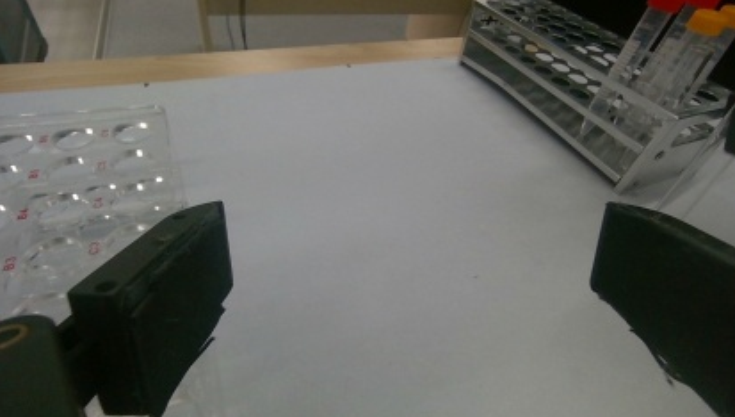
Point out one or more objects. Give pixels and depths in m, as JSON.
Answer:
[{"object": "metal rack", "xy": [581, 84], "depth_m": 0.352}]

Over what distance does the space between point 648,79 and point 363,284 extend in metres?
0.283

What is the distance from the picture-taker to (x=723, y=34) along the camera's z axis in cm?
29.3

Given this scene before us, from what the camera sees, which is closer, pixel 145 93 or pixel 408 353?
pixel 408 353

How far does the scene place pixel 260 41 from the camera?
6.619 feet

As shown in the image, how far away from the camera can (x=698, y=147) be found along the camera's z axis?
1.038 ft

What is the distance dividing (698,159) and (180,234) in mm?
421

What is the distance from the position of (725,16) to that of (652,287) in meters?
0.297

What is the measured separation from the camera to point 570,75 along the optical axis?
1.200 ft

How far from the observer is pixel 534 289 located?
23.8 cm

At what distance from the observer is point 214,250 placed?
0.269 ft

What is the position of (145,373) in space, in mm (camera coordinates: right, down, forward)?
(-35, 26, 60)

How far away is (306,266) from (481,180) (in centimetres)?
15.9

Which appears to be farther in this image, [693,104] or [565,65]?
[565,65]

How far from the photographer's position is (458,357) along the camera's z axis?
200 millimetres

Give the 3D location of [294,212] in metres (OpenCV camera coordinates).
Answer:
(-0.049, 0.003, 0.259)

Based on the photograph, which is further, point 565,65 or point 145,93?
point 565,65

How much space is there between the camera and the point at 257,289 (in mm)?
214
